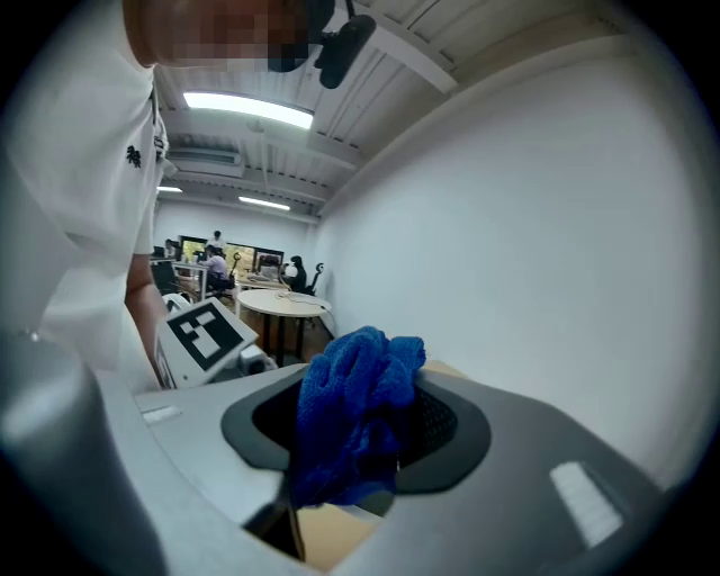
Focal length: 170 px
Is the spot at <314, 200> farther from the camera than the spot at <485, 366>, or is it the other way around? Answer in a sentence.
The spot at <314, 200> is the farther one.
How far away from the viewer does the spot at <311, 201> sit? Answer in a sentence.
I'd say 442 cm.
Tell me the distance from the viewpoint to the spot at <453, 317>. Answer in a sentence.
It's roughly 87 cm from the lens.
